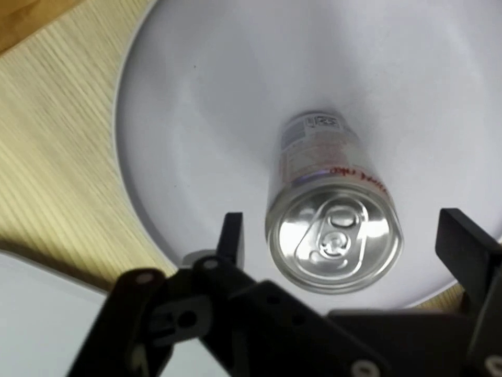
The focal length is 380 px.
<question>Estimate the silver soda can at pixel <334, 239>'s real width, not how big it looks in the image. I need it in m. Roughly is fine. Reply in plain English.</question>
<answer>In reality, the silver soda can at pixel <334, 239> is 0.05 meters wide.</answer>
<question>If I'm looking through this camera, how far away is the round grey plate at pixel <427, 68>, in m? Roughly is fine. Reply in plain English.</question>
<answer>The round grey plate at pixel <427, 68> appears at a camera distance of 0.23 meters.</answer>
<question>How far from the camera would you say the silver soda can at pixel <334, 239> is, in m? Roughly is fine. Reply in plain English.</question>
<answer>From the viewpoint of this photo, the silver soda can at pixel <334, 239> is 0.15 meters away.</answer>
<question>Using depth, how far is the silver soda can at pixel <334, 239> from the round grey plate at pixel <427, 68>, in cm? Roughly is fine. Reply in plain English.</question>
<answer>The real-world distance between the silver soda can at pixel <334, 239> and the round grey plate at pixel <427, 68> is approximately 13 centimeters.</answer>
